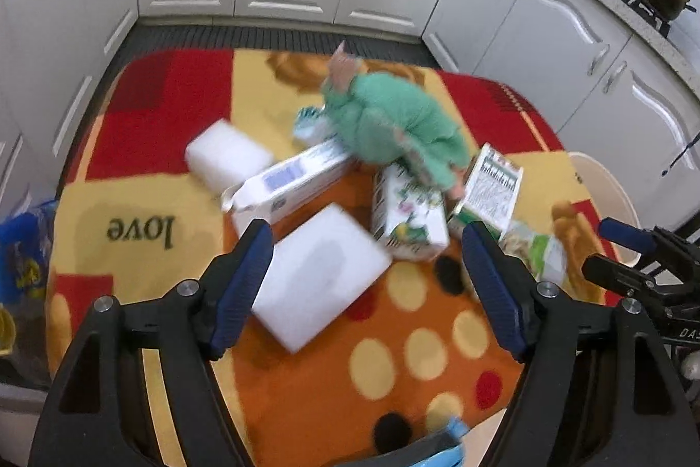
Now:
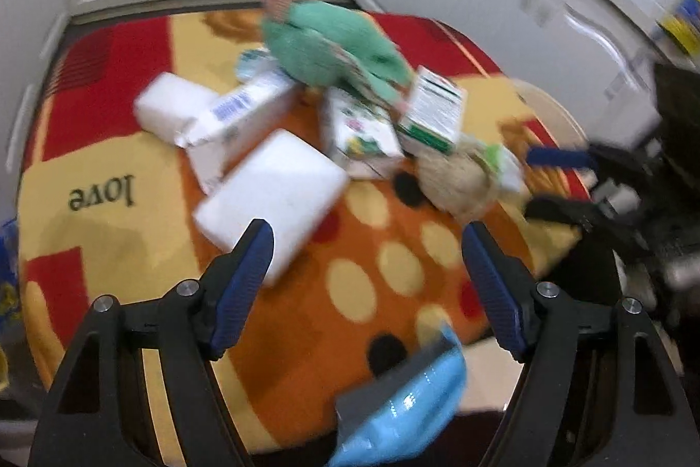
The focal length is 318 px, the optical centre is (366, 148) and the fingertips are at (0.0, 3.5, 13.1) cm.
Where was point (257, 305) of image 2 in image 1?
[278, 367]
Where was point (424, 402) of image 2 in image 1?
out of view
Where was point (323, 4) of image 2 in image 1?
[390, 73]
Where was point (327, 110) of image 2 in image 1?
[381, 185]
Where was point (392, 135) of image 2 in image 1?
[443, 222]
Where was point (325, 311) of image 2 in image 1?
[342, 385]
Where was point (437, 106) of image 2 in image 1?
[492, 191]
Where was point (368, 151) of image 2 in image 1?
[415, 238]
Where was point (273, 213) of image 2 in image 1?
[309, 286]
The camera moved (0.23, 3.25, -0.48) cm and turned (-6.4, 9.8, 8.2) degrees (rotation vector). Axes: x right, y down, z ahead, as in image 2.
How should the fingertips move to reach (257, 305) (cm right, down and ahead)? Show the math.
Same point in image 1: (278, 367)
Lens distortion: too large to triangulate
Depth: about 16.3 cm
Right of the camera: about -6.4 cm
Down from the camera: about 9.3 cm
Offset = (right, down, depth) - fingertips = (-6.4, 9.3, 16.3) - (0.0, 3.5, 13.1) = (-6.4, 5.8, 3.2) cm
If I closed now, would that point be between the fingertips? no
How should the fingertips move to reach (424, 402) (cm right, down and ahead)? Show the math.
Same point in image 1: out of view, so can't triangulate
Depth: about 13.0 cm
Right of the camera: about 3.2 cm
Down from the camera: about 13.9 cm
Offset = (right, down, depth) - fingertips = (3.2, 13.9, 13.0) - (0.0, 3.5, 13.1) = (3.2, 10.4, -0.1) cm
If I closed now, would that point be between the fingertips? no
